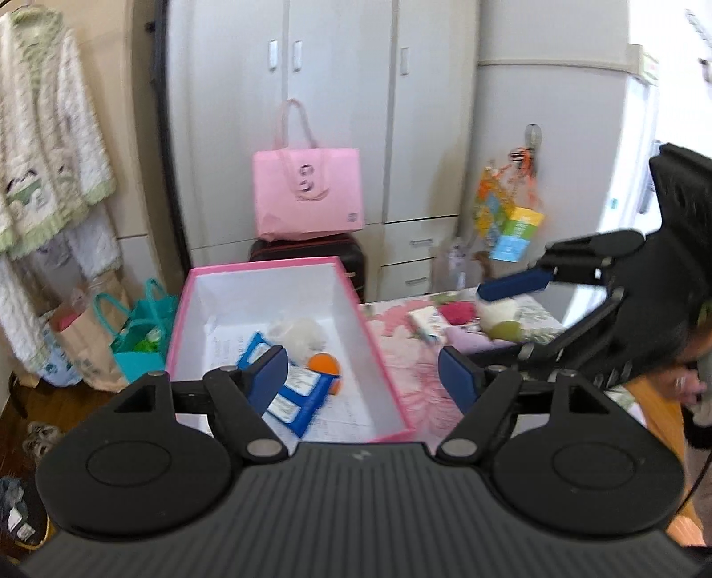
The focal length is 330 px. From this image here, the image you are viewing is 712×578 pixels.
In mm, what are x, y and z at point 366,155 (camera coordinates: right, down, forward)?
(21, -396, 1066)

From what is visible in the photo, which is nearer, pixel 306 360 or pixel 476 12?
pixel 306 360

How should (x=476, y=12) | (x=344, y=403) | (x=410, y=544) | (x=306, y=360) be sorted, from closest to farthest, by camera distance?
(x=410, y=544) < (x=344, y=403) < (x=306, y=360) < (x=476, y=12)

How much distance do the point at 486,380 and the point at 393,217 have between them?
1.16 meters

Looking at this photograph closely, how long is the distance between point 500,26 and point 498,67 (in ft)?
0.56

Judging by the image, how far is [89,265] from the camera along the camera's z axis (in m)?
0.87

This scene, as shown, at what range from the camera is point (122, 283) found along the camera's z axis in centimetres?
106.8

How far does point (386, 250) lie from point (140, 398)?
4.059 ft

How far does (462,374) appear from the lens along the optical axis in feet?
0.38

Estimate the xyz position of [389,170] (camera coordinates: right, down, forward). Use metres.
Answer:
(0.105, -0.364, 1.125)

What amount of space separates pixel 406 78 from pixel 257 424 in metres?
1.15

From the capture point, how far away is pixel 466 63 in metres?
0.99

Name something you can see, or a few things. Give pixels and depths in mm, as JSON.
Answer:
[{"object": "floral cloth", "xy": [413, 368], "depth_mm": 435}, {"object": "orange ball", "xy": [324, 364], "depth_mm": 383}, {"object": "white-green toy", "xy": [500, 321], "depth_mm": 459}, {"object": "lilac cloth", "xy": [466, 340], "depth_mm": 418}, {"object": "black suitcase", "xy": [351, 253], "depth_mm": 998}, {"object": "white fluffy toy", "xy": [298, 334], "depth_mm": 425}]

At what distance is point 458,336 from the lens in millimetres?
431

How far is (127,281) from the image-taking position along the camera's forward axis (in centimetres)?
107.5

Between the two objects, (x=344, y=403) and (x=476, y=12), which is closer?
(x=344, y=403)

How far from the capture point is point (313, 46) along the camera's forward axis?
81.9 centimetres

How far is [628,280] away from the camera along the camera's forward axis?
0.14m
